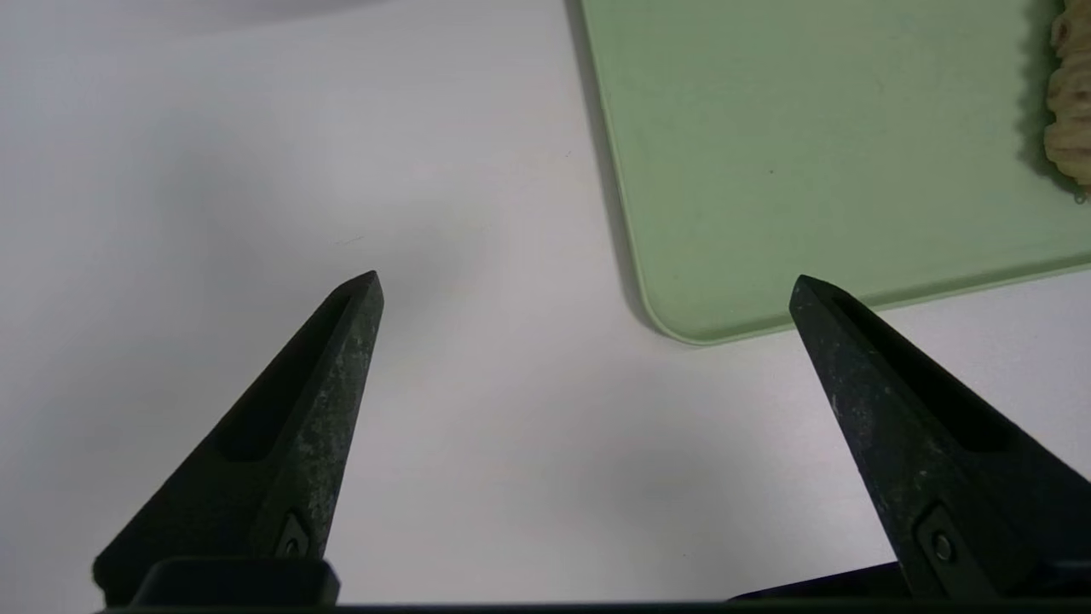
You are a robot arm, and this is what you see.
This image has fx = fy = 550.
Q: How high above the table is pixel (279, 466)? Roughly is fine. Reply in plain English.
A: Its height is 230 mm.
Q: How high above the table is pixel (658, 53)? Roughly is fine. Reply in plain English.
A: It's 0 mm up.
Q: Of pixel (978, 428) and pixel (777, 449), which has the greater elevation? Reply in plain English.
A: It's pixel (978, 428).
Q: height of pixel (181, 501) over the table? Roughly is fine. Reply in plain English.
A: Its height is 235 mm.
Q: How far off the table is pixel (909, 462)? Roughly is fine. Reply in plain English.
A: Its height is 220 mm.
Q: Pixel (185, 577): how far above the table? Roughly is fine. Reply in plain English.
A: Its height is 246 mm.
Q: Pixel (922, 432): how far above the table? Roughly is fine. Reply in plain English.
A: It's 224 mm up.
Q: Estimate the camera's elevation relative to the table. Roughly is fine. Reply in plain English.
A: The camera is at 304 mm.
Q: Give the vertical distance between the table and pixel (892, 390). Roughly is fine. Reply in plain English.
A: It's 217 mm up.
